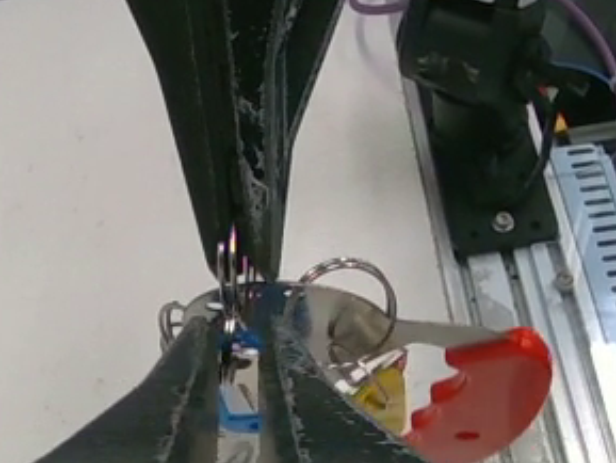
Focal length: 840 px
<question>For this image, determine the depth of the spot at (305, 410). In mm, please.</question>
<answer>102 mm</answer>
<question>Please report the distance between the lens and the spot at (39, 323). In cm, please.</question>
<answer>58.4 cm</answer>
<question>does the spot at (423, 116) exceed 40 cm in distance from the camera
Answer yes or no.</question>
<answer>yes</answer>
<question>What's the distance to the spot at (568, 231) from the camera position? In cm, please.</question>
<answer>56.5 cm</answer>
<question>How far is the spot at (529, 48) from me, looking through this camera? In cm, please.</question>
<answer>49.5 cm</answer>
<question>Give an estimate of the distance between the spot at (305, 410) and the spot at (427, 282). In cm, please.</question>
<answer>46.4 cm</answer>
